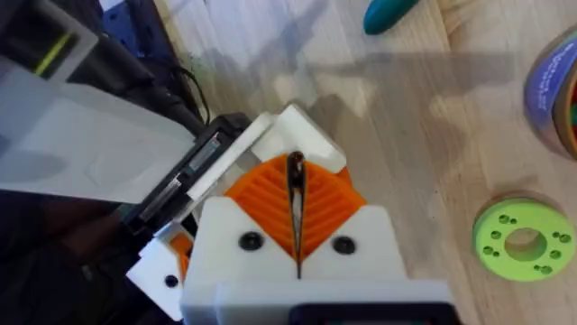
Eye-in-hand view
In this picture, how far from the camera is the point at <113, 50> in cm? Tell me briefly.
21.2cm or so.
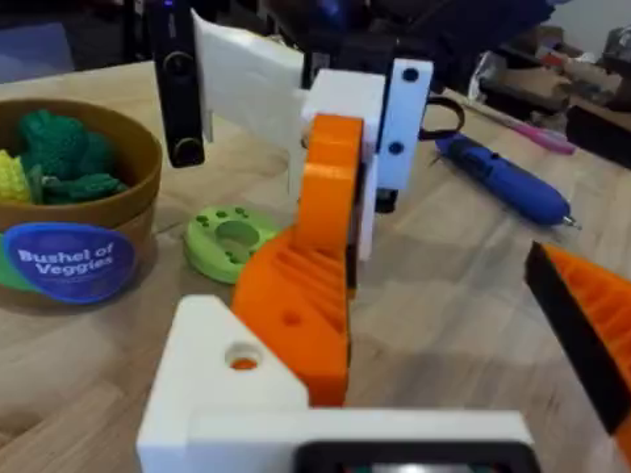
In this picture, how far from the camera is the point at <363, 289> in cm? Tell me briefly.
42.6cm or so.
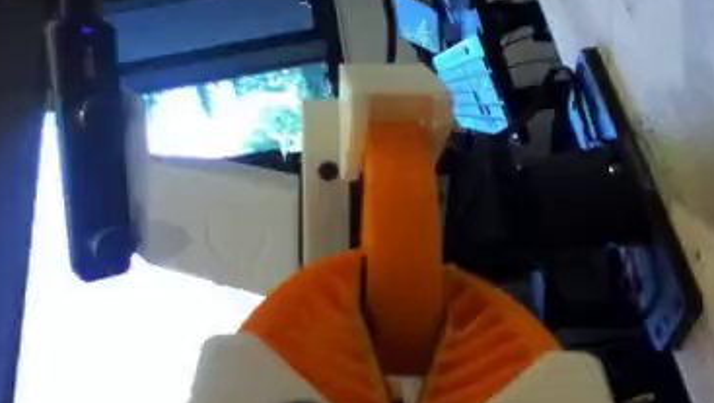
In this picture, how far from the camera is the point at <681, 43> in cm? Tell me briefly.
35.5cm or so.
